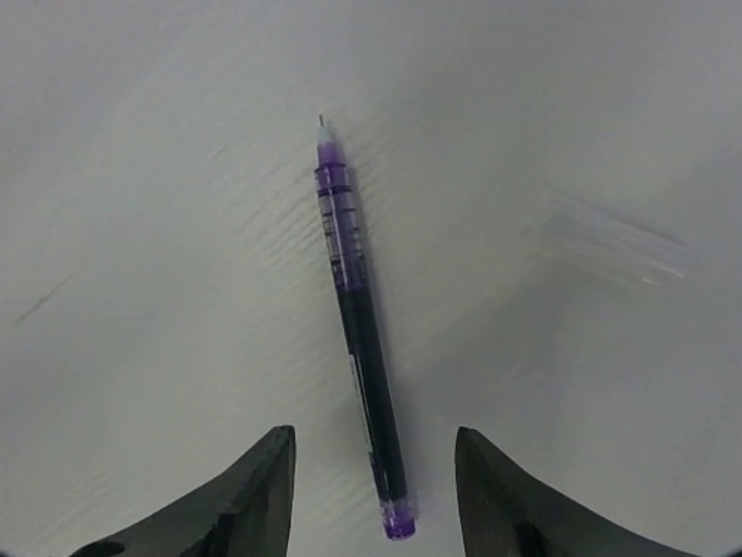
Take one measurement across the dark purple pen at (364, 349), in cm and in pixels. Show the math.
True size ≈ 12.2 cm
Opposite edges: (320, 119), (400, 538)
Size in pixels = sqrt((400 - 320)^2 + (538 - 119)^2) = 427 px
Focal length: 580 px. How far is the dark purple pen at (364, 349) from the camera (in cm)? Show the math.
Depth = focal length * true size / size in pixels = 580 * 12.2 / 427 = 16.6 cm
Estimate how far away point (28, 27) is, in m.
0.163
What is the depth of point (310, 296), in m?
0.168
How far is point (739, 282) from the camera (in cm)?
15.2
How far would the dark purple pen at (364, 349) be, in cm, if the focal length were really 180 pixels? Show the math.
Depth = focal length * true size / size in pixels = 180 * 12.2 / 427 = 5.1 cm
